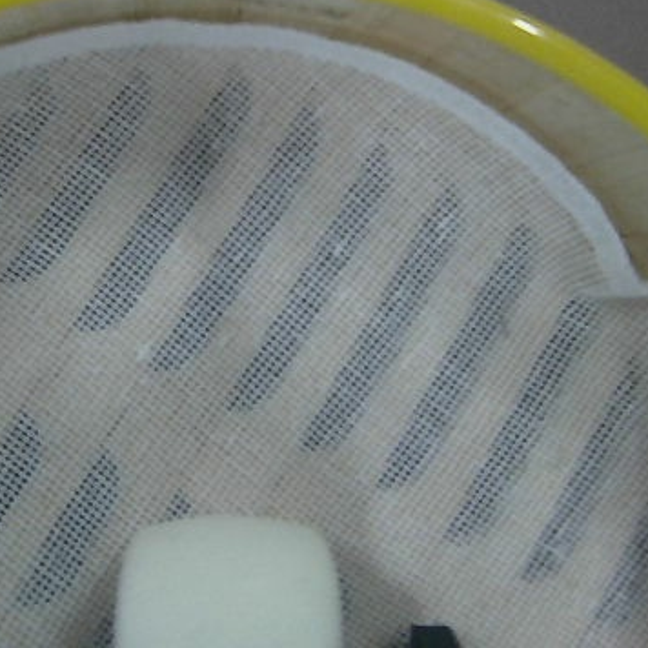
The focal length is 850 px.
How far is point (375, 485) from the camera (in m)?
0.158
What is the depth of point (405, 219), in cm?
16.5
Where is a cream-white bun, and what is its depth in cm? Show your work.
Pixel: (228, 587)
Opposite edges: (119, 581), (339, 581)
Apparent size = 339 − 119 = 220 px
Real size ≈ 3.3 cm
Distance = focal length × real size / apparent size = 850 × 3.3 / 220 = 12.8 cm
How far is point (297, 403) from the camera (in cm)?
15.9
